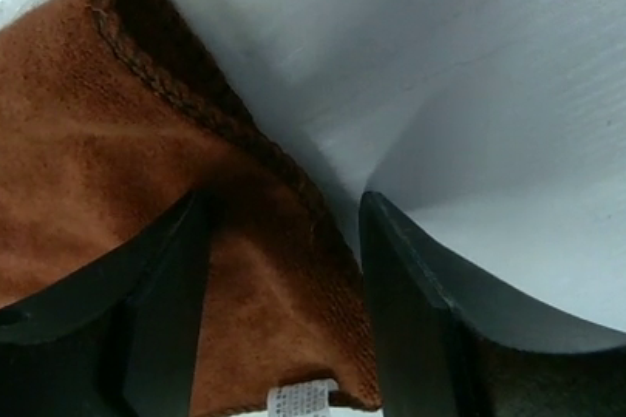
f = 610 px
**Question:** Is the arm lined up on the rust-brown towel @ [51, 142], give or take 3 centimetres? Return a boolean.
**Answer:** False

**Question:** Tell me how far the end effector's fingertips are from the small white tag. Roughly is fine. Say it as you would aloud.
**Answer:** Seven centimetres

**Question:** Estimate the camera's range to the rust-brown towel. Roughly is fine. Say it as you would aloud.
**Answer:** Fifteen centimetres

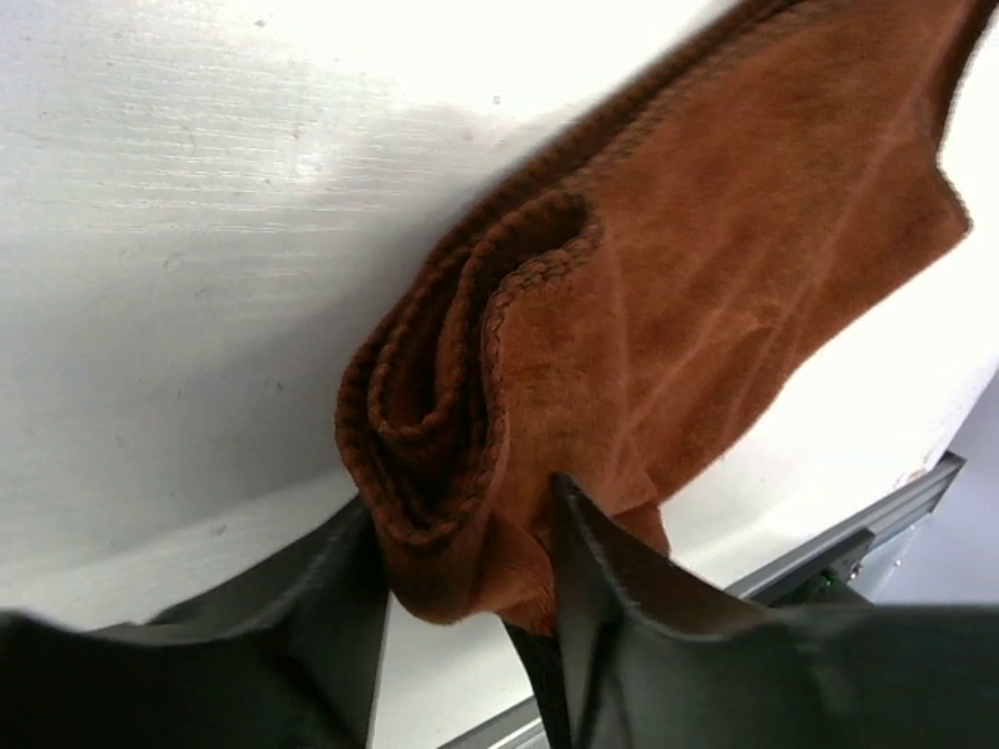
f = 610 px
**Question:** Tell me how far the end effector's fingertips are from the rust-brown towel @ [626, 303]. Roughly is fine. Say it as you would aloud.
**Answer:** Six centimetres

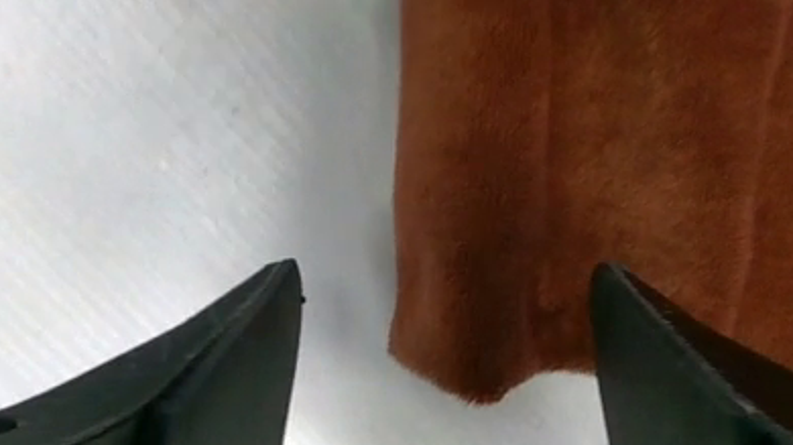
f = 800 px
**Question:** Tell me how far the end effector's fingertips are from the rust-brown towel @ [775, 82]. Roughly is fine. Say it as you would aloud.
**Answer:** Nine centimetres

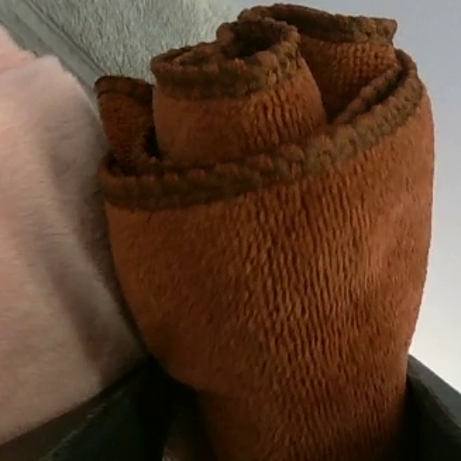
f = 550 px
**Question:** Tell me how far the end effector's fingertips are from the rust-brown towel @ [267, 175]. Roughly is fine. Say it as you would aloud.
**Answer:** Seven centimetres

